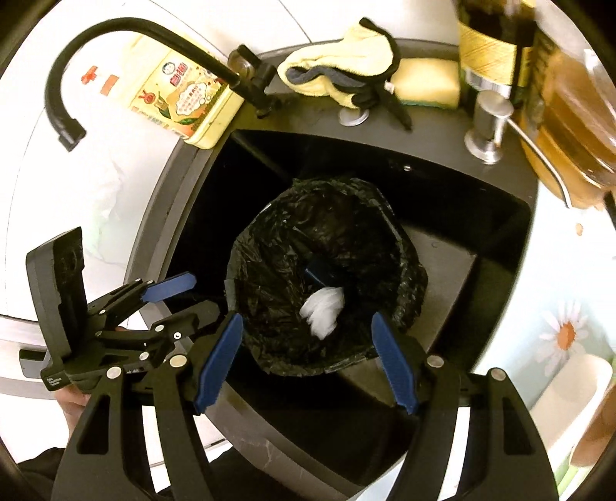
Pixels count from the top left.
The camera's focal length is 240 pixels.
**Depth check: which is nearer the camera, pixel x=276, y=138 or pixel x=386, y=91? Tell me briefly.**
It's pixel x=386, y=91.

**Pixel x=464, y=133 is how far from the camera (m)? Tell me briefly.**
The depth is 0.157 metres.

**Of the two, pixel x=466, y=284 and pixel x=467, y=90, which is closest to the camera? Tell me briefly.**
Pixel x=467, y=90, I think.

**What depth would a depth sensor at the camera report for pixel x=414, y=124 (m)? Tell me briefly.**
Pixel x=414, y=124 sits about 0.184 metres away.

**distance pixel x=253, y=120 and pixel x=276, y=138
Use m. Tell me briefly.**
About 0.057 metres apart.

